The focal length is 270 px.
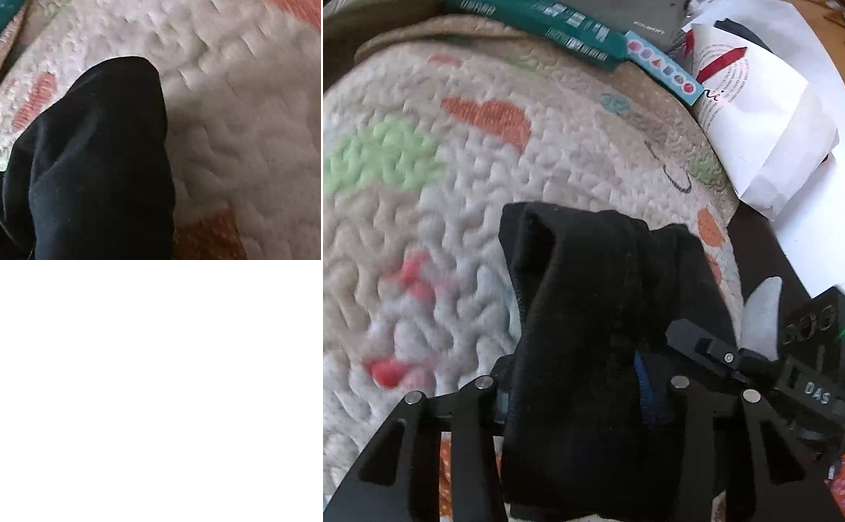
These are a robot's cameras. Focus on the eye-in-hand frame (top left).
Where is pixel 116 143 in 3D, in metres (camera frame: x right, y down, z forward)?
(-0.016, 0.005, 0.095)

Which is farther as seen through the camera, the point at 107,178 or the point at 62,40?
the point at 62,40

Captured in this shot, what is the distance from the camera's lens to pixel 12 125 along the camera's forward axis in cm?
31.0

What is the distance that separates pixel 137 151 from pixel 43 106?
21.5 centimetres

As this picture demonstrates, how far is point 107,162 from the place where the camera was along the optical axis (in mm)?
90

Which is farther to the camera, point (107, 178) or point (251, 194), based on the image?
point (251, 194)

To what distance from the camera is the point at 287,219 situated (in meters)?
0.11

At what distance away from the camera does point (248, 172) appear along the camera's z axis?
128mm

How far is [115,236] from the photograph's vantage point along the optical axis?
7.7 centimetres

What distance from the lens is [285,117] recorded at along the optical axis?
0.404 ft

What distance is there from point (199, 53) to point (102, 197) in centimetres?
11.8

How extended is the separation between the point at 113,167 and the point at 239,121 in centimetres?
7.9

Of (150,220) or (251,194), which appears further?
(251,194)

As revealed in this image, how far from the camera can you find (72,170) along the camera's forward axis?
8.9 centimetres

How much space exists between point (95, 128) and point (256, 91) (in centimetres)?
8.7

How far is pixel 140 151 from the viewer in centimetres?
9.7

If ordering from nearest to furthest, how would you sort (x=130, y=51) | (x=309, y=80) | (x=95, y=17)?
1. (x=309, y=80)
2. (x=130, y=51)
3. (x=95, y=17)

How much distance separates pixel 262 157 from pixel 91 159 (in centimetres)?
8.3

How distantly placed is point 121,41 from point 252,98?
0.430 feet

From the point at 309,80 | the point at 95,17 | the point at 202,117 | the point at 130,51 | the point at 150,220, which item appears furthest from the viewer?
the point at 95,17

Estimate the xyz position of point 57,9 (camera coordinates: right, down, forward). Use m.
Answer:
(-0.151, -0.202, 0.383)

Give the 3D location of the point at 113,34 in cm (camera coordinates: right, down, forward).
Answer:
(-3.8, -8.8, 23.4)

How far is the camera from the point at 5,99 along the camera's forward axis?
1.207ft
